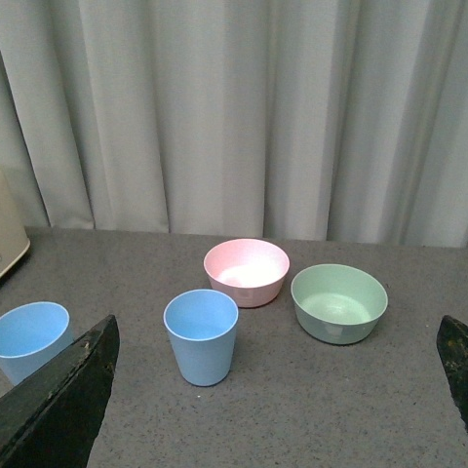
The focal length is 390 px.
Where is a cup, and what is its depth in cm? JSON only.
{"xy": [202, 316], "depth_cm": 44.8}
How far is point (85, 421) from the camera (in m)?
0.08
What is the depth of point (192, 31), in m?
0.53
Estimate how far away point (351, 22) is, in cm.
53.5
